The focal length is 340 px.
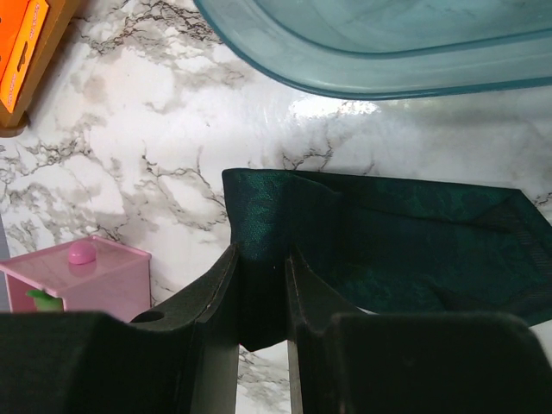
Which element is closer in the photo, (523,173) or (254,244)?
(254,244)

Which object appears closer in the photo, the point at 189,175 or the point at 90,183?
the point at 189,175

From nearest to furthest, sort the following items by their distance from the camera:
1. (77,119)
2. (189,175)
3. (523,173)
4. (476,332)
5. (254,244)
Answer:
(476,332) < (254,244) < (523,173) < (189,175) < (77,119)

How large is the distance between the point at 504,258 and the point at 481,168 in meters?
0.042

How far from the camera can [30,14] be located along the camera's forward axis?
0.772 feet

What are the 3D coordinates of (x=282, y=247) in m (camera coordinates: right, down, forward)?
(0.002, 0.014, 0.127)

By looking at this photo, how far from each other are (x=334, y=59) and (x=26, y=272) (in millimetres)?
245

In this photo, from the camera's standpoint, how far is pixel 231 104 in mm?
208

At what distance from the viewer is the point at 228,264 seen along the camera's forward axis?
119 mm

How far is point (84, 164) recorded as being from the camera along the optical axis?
29.0cm

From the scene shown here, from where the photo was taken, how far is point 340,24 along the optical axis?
168 mm

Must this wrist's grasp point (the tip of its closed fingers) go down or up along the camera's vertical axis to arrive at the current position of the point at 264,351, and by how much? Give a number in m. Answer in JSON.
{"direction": "down", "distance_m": 0.081}

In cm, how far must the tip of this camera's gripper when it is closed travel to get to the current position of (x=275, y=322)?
3.3

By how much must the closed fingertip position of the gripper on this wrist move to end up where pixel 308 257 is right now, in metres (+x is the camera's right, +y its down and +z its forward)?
(0.020, 0.002, 0.004)

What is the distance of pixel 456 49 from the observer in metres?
0.086

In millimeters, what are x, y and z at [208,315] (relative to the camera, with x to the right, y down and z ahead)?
(-16, 24, 79)

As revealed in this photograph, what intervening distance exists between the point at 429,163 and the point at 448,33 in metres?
0.058

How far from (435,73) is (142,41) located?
21.2 cm

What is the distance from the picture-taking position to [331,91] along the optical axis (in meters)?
0.097

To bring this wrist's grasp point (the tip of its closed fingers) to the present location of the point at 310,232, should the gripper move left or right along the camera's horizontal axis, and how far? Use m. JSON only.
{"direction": "right", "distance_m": 0.021}

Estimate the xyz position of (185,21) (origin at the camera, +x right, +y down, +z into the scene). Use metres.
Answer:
(-0.059, -0.119, 0.211)

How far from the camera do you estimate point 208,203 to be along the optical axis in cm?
23.3

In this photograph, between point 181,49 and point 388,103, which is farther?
point 181,49

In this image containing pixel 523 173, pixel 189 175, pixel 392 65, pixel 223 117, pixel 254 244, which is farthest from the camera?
pixel 189 175

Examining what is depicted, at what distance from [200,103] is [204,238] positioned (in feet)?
0.302

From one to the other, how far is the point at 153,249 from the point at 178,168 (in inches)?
2.92

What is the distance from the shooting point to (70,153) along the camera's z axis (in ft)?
0.970
